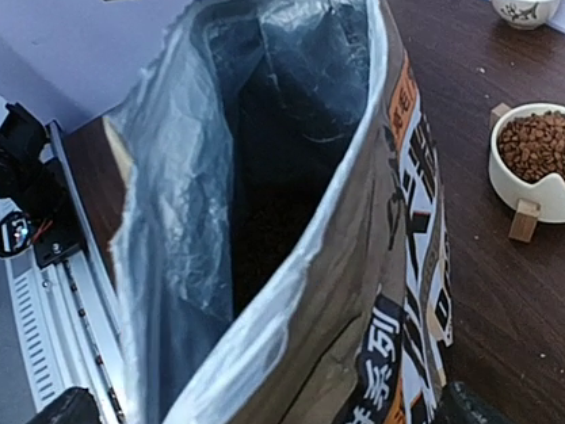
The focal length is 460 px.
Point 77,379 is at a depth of 15.8 in.
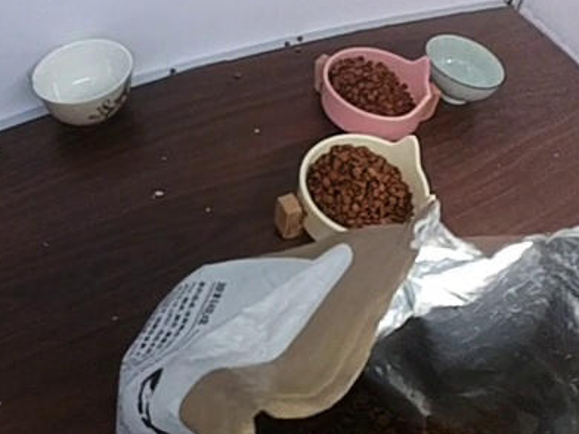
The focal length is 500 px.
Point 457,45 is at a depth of 24.9 in.
